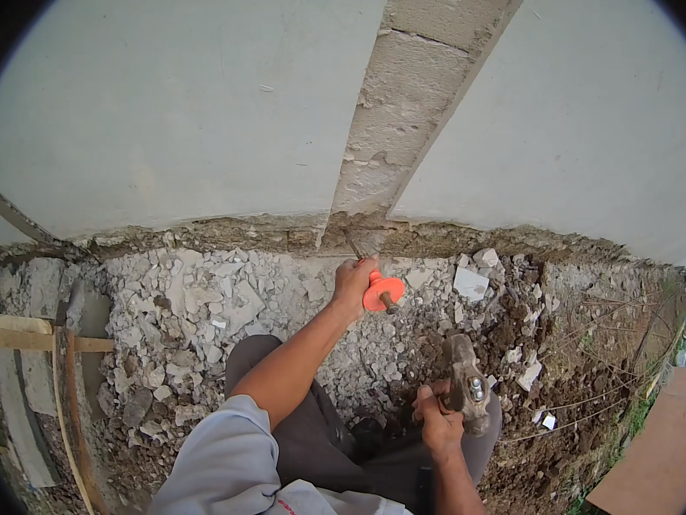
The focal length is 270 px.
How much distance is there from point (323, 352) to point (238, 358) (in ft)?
0.511

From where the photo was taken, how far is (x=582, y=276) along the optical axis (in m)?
0.844

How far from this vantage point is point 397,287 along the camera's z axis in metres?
0.459

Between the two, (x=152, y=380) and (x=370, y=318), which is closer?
(x=152, y=380)

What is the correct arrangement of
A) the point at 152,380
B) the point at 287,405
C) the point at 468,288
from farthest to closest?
the point at 468,288, the point at 152,380, the point at 287,405

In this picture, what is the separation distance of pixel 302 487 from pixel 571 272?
4.028 ft

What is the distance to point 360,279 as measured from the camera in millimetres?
452

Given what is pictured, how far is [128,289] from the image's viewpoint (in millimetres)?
509

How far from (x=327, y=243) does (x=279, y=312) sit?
0.713 feet

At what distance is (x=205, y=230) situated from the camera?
48.7cm

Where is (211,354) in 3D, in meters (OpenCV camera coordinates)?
(-0.295, 0.212, 0.509)

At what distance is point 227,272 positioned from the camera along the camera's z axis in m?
0.549

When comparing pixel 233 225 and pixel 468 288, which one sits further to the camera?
pixel 468 288

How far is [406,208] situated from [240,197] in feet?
0.921

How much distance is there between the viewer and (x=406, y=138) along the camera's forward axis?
31.3cm

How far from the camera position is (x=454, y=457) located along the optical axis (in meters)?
0.271

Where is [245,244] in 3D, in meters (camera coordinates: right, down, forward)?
(-0.222, -0.031, 0.573)

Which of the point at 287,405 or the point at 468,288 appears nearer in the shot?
the point at 287,405

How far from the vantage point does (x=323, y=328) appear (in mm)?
414

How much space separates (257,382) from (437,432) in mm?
261

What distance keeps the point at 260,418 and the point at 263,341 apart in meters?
0.173

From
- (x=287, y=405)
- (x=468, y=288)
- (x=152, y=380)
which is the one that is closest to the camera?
(x=287, y=405)

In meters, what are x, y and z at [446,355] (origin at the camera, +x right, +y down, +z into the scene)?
(0.109, 0.103, 0.251)
